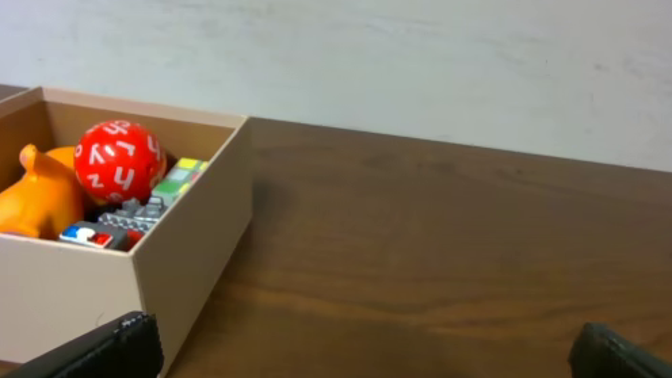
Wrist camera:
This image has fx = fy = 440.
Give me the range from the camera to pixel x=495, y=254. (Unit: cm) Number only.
40.3

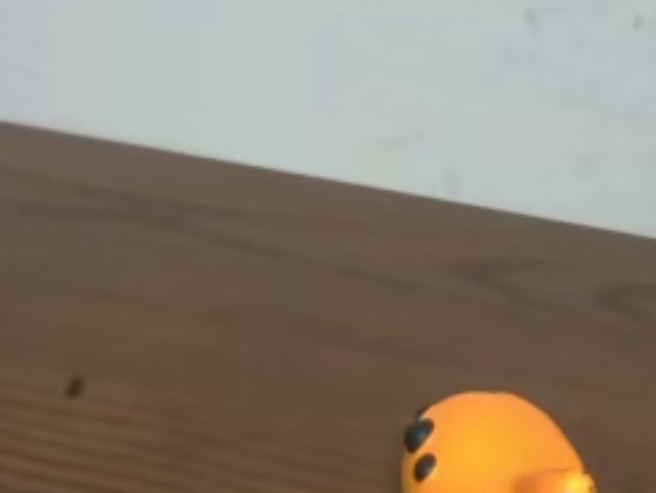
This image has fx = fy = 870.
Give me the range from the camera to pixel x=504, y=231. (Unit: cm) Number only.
58.0

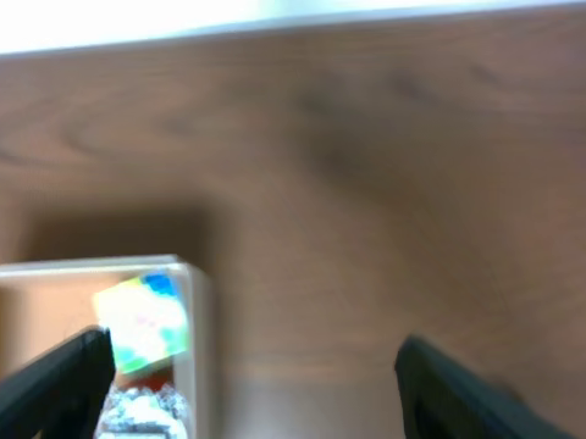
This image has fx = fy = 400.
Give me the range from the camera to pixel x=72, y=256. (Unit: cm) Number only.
34.6

